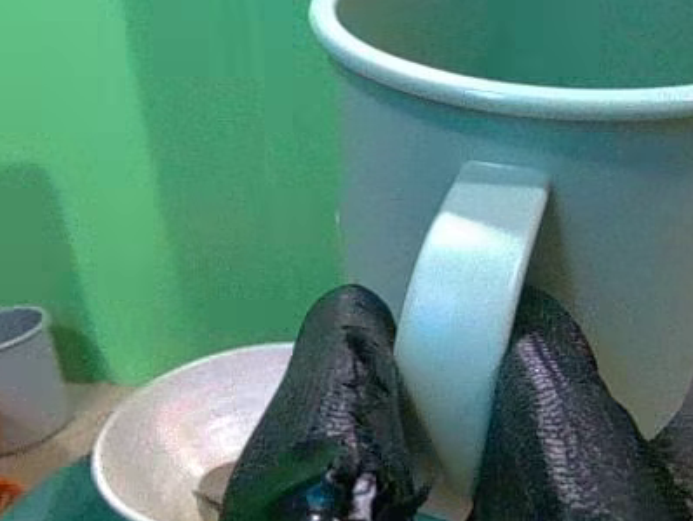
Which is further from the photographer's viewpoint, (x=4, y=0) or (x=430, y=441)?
(x=4, y=0)

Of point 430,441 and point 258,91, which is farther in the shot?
point 258,91

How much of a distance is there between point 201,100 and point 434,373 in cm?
38.4

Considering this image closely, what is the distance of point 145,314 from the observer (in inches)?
19.42

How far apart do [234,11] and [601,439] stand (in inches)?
15.28

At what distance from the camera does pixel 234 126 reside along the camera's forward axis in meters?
0.427

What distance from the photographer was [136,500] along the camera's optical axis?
326 mm

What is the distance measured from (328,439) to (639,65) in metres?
0.108

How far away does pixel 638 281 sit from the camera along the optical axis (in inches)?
3.69

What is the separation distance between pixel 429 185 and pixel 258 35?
34.0 cm

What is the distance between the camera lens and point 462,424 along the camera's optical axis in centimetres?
7.4

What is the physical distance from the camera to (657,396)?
0.118m

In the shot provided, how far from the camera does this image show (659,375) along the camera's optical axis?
113mm

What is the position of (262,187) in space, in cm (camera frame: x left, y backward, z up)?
(5.1, -43.2, 4.4)

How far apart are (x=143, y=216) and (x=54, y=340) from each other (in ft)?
0.431

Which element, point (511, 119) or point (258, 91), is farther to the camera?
point (258, 91)

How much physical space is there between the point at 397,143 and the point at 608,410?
4.5 cm

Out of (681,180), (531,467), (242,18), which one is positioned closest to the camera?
(531,467)

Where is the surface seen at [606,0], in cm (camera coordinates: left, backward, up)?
(-5.1, -13.6, 5.1)

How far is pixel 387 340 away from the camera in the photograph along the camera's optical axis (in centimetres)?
8.2

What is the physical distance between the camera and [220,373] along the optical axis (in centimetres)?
39.5

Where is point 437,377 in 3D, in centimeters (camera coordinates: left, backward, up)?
(-1.0, -7.4, -1.2)

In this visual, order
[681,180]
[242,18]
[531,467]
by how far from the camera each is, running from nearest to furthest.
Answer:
[531,467], [681,180], [242,18]
